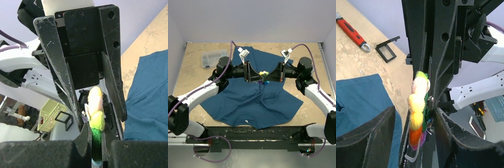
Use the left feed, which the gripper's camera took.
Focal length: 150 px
What distance is the brooch seen at 95,115 from the camera at? Answer: 11.4 centimeters
How far is the brooch seen at 95,115 located from the surface at 110,58? Answer: 7.5 centimeters
The surface at 10,87 from the surface at 122,36, distance? Answer: 82.2 centimeters
Of the surface at 21,33 and the surface at 27,49, which one is farther from the camera? Answer: The surface at 21,33
How far are the surface at 21,33 and the surface at 27,49 from each other? Answer: 42.9 centimeters
At what distance from the camera does the surface at 133,155 appear? Answer: 3.5 centimeters
